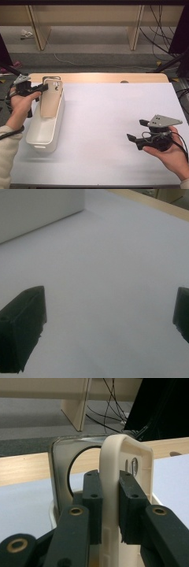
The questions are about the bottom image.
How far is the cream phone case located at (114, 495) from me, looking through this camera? 9.5 centimetres
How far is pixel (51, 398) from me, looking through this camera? 144.2 centimetres
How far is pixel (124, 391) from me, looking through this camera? 160.8 centimetres
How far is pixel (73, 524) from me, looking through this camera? 6.3 centimetres
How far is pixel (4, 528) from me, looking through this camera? 20.8 centimetres
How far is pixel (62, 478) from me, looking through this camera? 12.6 centimetres
